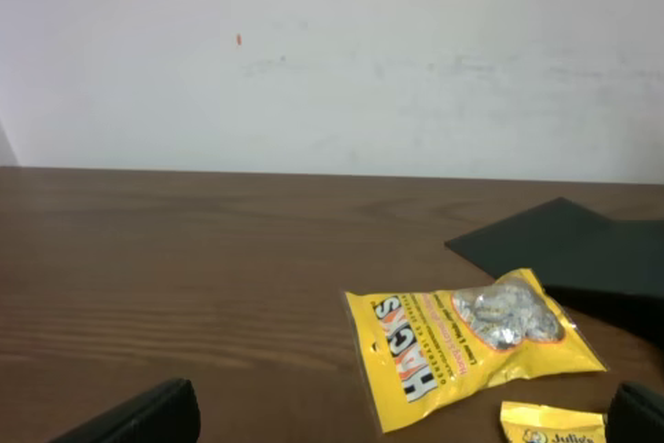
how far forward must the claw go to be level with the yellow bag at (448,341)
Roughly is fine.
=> Projected onto the approach axis, the distance from the fingertips to the yellow bag at (448,341) comes to 17 centimeters.
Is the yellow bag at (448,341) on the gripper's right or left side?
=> To grasp the yellow bag at (448,341), the jaws have to slide right.
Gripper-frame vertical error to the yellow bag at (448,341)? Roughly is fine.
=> The TCP, moving up or down in gripper coordinates to center on the yellow bag at (448,341), needs to go 12 centimeters down.
